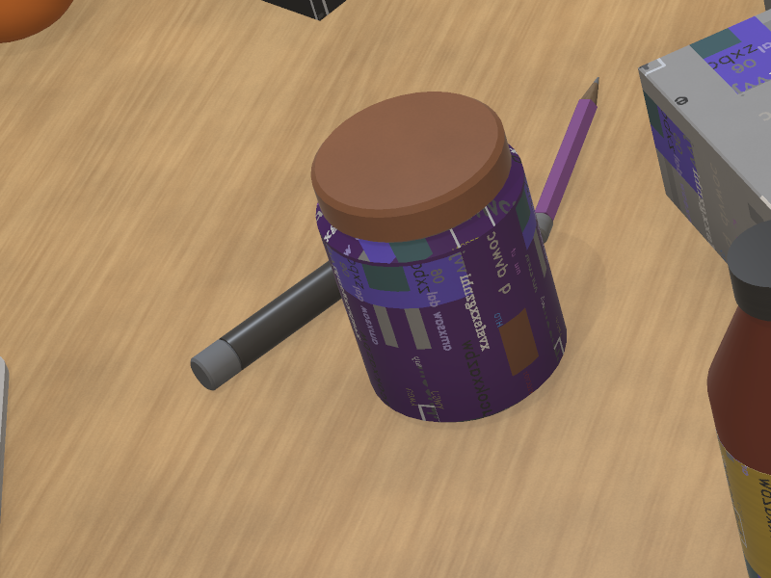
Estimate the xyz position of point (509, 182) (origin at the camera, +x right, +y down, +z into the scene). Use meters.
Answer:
(0.043, -0.037, 0.859)

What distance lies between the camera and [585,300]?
36.83 inches

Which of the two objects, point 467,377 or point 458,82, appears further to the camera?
point 458,82

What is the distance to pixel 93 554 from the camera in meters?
0.895

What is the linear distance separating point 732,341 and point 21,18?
53.8 cm

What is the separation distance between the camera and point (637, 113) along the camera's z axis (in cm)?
101.8

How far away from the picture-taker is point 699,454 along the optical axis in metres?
0.858

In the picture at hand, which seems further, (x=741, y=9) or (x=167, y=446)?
(x=741, y=9)

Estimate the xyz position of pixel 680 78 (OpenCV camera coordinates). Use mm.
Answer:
(111, -79, 919)

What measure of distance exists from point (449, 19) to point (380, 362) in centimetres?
26.4

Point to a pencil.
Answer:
[566,160]

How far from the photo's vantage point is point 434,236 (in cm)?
84.4

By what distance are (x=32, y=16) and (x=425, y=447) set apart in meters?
0.365

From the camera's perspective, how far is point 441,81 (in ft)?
3.511

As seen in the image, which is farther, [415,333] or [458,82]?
[458,82]

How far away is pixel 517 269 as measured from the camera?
2.836ft

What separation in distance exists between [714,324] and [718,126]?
7.4cm

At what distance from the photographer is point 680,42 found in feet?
3.438
